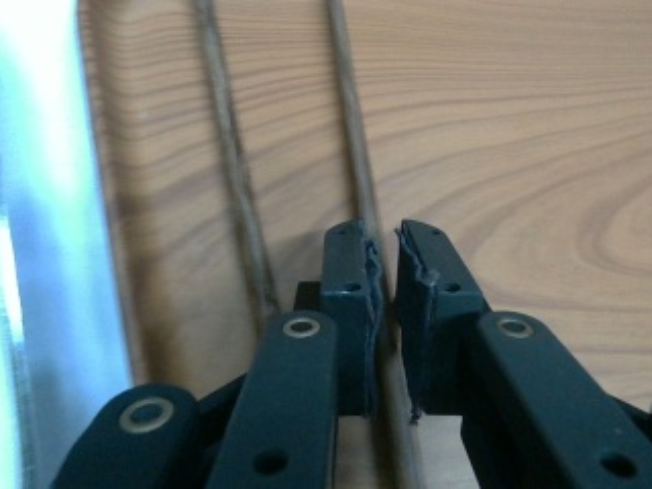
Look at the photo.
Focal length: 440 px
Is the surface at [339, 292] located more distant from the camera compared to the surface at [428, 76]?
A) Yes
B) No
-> B
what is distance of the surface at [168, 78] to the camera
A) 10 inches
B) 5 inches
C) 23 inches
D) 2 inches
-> B
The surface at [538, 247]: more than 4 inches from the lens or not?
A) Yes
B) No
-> A
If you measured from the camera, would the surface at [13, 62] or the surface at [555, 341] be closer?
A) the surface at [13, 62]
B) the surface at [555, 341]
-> B
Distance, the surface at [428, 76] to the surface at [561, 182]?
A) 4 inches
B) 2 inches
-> B
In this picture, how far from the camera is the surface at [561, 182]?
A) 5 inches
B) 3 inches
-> A
